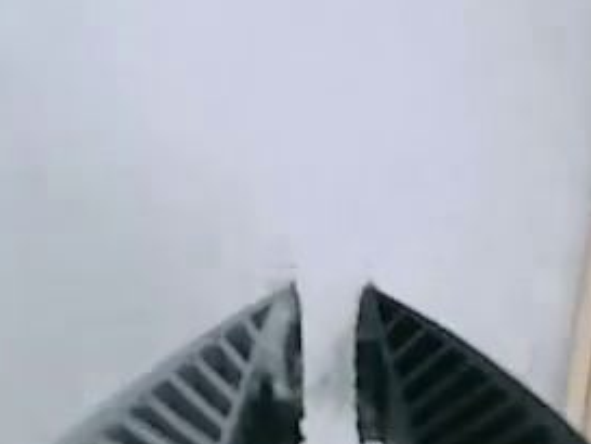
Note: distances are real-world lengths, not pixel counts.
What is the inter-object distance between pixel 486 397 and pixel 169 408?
0.113 ft

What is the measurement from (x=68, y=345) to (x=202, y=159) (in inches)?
2.60

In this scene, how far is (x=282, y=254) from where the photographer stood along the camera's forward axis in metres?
0.27

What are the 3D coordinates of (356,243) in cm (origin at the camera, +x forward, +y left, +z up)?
(26.4, -1.6, -0.6)

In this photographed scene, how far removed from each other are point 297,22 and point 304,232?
63 millimetres

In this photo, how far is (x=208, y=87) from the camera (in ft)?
0.96

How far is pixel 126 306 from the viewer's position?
0.947 ft

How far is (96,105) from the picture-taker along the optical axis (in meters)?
0.31

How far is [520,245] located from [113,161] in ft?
0.42

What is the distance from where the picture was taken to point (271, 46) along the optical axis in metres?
0.29

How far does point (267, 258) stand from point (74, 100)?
87 millimetres

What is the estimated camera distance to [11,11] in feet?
1.08

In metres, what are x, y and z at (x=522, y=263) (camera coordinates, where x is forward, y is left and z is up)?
(0.243, -0.057, -0.010)

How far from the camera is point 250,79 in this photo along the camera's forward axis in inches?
11.32

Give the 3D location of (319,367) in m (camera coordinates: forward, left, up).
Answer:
(0.262, -0.006, -0.038)

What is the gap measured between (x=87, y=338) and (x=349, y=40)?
0.11 m

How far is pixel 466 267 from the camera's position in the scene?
0.25m

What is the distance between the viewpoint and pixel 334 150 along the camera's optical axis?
27.2cm
